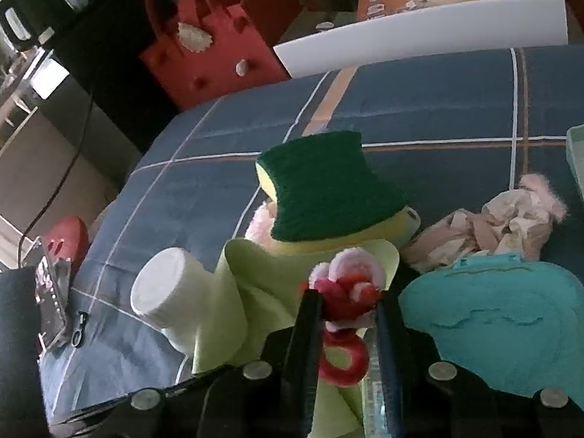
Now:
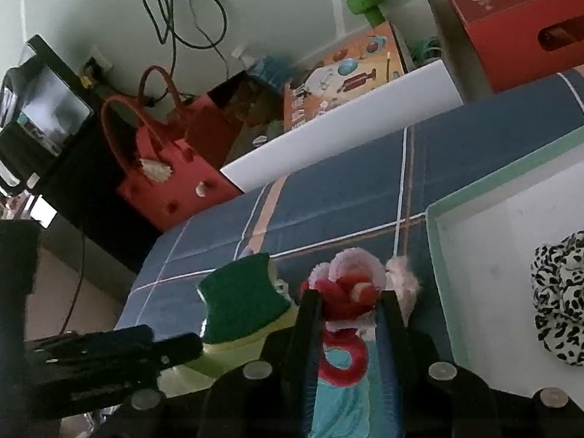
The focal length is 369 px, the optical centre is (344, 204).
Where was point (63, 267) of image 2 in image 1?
[59, 140]
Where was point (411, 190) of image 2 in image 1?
[528, 110]
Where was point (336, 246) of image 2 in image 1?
[433, 150]
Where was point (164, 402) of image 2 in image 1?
on the gripper
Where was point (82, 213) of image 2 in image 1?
[95, 77]
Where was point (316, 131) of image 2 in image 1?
[399, 27]
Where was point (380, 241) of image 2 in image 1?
[495, 154]
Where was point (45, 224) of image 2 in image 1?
[52, 87]
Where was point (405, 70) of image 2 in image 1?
out of view
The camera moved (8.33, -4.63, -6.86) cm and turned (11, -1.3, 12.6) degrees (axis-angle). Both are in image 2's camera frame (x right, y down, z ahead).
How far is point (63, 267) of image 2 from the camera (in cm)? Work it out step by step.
Same point in image 1: (59, 140)
Lens distortion: too large to triangulate
Depth by eye ≈ 82.1 cm
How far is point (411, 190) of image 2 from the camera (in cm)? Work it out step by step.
Same point in image 1: (528, 110)
Lens distortion: too large to triangulate
Depth by eye ≈ 35.9 cm
